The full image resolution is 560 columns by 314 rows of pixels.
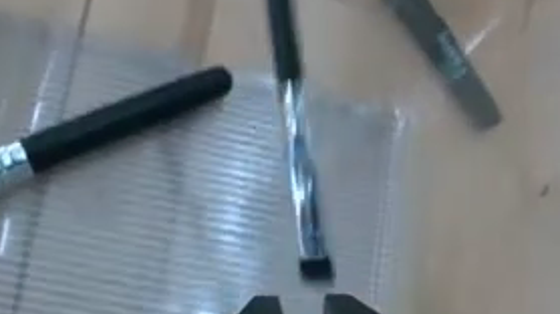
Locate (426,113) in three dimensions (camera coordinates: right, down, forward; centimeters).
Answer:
(5.6, -1.6, 25.9)

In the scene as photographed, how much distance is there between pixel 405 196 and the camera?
0.800ft

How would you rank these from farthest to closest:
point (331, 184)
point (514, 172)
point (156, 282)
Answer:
1. point (514, 172)
2. point (331, 184)
3. point (156, 282)

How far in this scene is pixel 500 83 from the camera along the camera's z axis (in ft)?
0.899

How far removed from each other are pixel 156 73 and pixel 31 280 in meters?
0.084

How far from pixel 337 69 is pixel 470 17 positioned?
6.8cm

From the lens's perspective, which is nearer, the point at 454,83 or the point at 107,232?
the point at 107,232

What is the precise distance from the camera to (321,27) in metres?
0.261

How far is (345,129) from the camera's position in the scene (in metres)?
0.247

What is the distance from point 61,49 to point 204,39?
0.052m

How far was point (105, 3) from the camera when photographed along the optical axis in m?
0.239

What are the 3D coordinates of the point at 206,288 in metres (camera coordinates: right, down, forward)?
(-0.024, 0.044, 0.212)

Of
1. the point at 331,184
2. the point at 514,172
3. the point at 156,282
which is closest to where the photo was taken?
the point at 156,282

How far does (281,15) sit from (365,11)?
3.6 centimetres

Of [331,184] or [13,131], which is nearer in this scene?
[13,131]

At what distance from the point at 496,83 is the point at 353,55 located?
6.2 cm

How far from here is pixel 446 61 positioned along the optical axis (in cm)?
26.4

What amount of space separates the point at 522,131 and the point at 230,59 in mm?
121

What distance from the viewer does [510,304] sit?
9.45 inches

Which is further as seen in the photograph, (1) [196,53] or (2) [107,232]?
(1) [196,53]

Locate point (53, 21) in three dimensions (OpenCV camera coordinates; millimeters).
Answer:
(-81, -48, 231)

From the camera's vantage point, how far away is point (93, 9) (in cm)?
23.7

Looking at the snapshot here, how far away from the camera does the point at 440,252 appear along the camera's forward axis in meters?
0.240
